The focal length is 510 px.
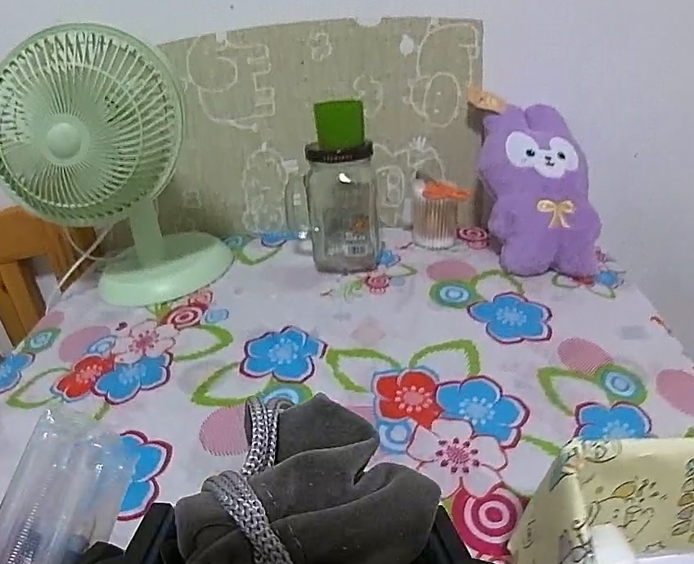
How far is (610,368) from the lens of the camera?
0.392 meters

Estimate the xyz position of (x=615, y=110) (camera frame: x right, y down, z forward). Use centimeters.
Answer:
(36.4, -25.1, 59.3)

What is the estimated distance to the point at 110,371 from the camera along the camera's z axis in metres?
0.427

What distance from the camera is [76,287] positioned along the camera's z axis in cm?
60.2

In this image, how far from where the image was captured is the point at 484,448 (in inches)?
12.67

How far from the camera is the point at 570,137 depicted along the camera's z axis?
1.856 feet

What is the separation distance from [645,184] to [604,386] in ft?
1.359

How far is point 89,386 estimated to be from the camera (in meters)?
0.406

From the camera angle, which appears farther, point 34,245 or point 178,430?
point 34,245

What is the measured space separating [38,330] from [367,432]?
541 mm

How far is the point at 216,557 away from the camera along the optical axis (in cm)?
8.0

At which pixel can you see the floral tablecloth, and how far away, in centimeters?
(342, 352), 42.9 centimeters

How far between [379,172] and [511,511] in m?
0.480

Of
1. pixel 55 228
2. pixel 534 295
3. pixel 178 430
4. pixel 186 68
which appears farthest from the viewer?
pixel 55 228

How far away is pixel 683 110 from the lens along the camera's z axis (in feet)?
1.894

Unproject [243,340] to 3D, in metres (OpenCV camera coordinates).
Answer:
(-0.095, 0.053, 0.456)

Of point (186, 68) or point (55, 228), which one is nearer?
point (186, 68)

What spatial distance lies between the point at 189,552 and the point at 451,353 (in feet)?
1.177
